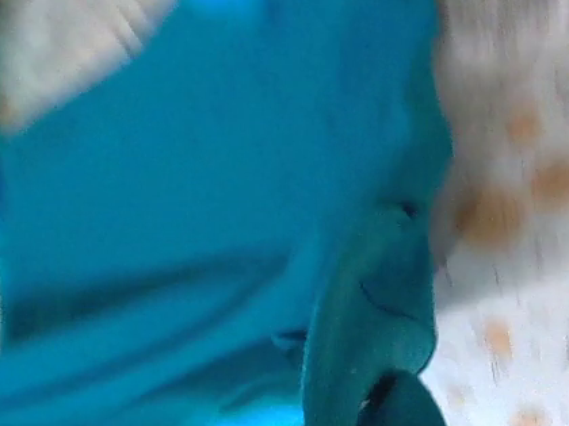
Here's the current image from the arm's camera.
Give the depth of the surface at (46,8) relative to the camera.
Approximately 61 cm.
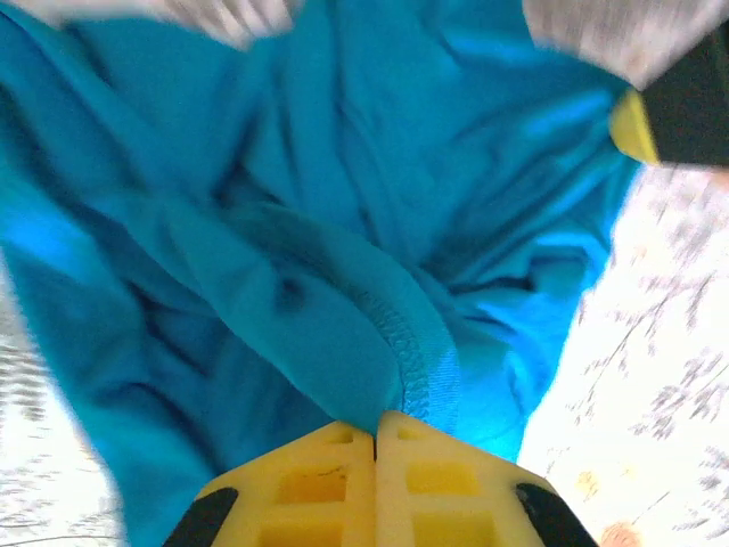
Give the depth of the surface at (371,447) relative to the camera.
Approximately 8 cm.
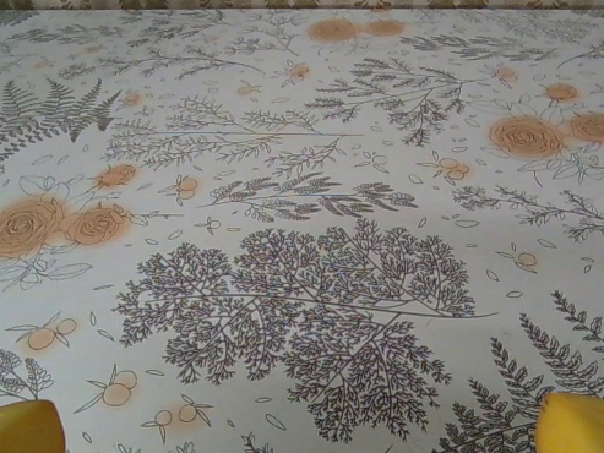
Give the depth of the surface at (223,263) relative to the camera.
Approximately 22 cm.
